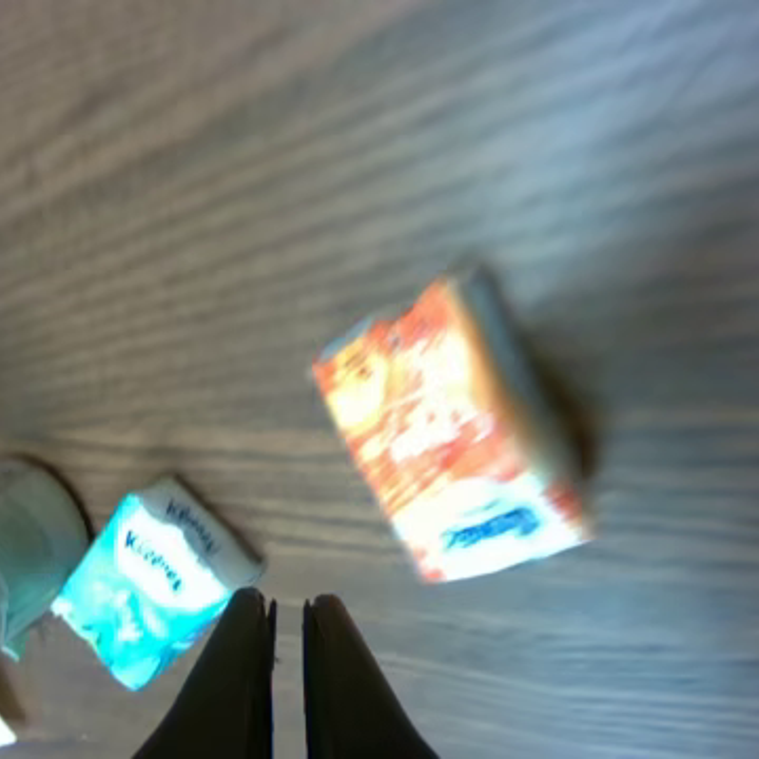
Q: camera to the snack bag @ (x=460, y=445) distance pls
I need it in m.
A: 0.172 meters
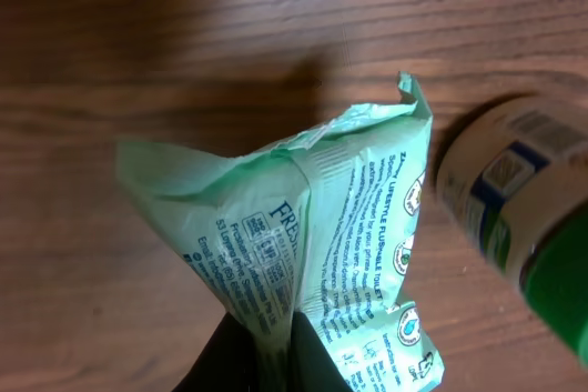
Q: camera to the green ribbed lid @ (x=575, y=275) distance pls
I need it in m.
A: 0.105 meters
